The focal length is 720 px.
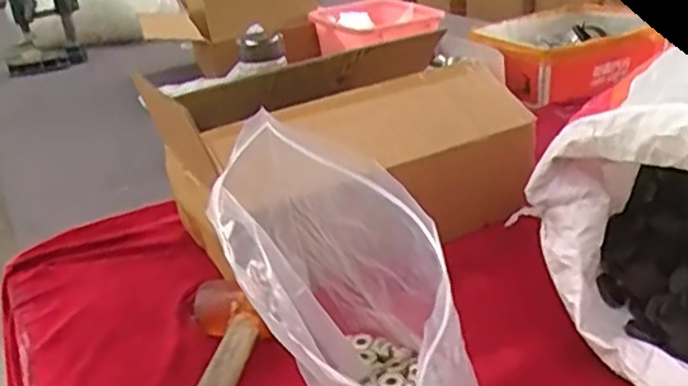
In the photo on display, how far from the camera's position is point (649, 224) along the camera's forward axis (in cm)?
68.6

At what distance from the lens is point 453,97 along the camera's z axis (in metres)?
0.812

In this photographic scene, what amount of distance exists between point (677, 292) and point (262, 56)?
0.641 m

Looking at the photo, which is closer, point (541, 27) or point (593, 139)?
point (593, 139)

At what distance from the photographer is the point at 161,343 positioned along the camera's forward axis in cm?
68.6

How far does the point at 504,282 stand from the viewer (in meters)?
0.704

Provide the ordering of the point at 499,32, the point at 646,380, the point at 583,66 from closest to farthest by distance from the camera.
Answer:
1. the point at 646,380
2. the point at 583,66
3. the point at 499,32

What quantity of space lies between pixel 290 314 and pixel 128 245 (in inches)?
19.93

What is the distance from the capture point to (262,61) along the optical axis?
1.038 metres

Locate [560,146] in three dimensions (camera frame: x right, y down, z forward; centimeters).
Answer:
(17.8, -3.8, 59.5)

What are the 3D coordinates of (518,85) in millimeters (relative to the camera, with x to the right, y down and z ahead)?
(293, -180, 1211)

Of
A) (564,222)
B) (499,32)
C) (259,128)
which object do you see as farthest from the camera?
(499,32)

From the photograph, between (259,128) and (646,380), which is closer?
(259,128)

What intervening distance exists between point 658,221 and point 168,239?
1.899 feet

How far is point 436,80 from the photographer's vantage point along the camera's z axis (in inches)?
32.62

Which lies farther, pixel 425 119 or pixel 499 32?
pixel 499 32

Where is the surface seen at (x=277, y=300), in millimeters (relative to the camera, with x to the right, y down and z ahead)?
(-42, 68, 458)

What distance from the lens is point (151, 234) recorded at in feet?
3.085

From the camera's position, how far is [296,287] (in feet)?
1.599

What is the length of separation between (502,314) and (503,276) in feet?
0.212

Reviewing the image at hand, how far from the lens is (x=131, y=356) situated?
0.678 m

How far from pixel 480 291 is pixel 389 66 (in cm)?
35.0

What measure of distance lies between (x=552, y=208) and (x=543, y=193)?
1.8cm
